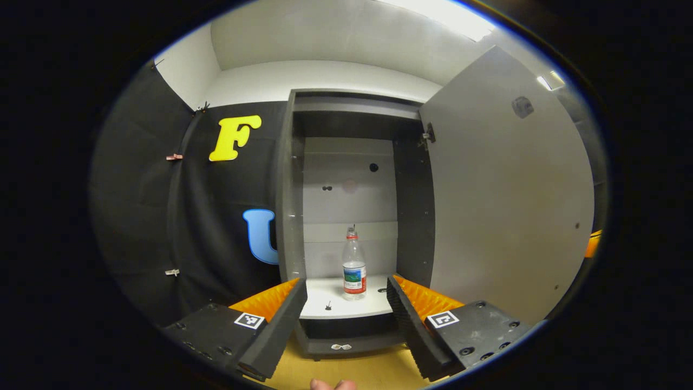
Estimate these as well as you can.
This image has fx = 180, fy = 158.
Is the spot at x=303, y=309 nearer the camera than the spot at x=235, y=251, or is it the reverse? The spot at x=303, y=309.
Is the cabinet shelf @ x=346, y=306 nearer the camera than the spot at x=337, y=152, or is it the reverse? The cabinet shelf @ x=346, y=306.
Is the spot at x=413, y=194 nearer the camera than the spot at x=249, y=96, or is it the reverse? The spot at x=413, y=194.
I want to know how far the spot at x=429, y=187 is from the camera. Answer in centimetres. Around 43 cm.
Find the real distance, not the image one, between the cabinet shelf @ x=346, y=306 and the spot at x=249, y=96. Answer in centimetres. Around 136 cm.
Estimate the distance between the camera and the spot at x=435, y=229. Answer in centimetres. Around 39 cm.
